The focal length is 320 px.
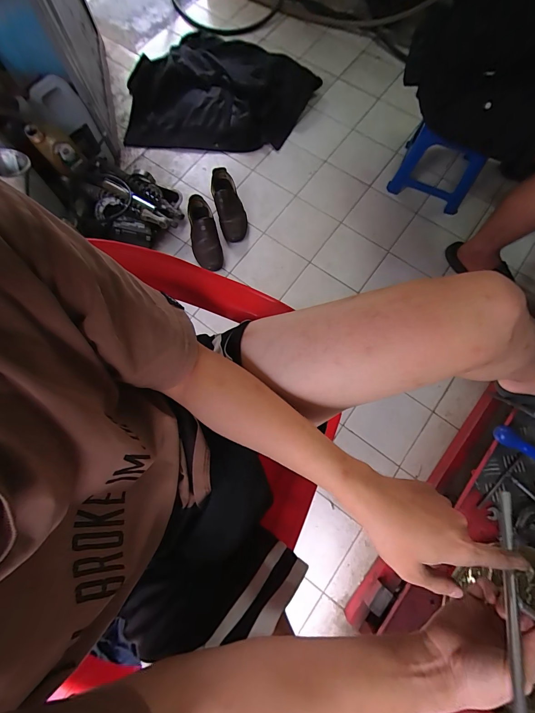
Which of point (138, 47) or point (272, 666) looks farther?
point (138, 47)

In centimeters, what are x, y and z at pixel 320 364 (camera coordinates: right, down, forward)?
(5.6, 0.8, 33.4)

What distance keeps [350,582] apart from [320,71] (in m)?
1.998

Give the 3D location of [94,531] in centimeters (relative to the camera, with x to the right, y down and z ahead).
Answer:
(-16.0, 16.2, 29.2)

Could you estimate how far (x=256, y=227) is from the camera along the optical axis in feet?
3.728

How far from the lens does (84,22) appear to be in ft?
4.010

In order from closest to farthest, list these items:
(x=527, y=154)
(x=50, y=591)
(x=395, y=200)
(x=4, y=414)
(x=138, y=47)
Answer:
(x=4, y=414) → (x=50, y=591) → (x=527, y=154) → (x=395, y=200) → (x=138, y=47)

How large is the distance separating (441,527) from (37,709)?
34.1 cm

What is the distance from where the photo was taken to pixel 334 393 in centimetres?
34.5

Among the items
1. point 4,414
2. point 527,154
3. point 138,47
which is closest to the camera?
point 4,414

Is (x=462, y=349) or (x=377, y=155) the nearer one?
(x=462, y=349)

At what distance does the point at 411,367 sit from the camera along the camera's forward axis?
0.300 meters

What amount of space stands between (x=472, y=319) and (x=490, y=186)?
1.336 metres

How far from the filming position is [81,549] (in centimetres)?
27.4

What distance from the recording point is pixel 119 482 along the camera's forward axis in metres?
0.307

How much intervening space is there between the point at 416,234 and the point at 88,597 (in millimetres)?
1267

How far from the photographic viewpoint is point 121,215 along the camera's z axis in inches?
39.77

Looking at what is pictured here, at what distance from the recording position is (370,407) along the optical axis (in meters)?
0.979

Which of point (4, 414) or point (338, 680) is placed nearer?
point (4, 414)

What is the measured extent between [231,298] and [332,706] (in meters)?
0.439

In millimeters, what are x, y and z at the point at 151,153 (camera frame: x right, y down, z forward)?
(-448, -782, 1215)

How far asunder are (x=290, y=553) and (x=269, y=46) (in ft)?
6.196

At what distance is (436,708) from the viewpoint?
0.289 meters
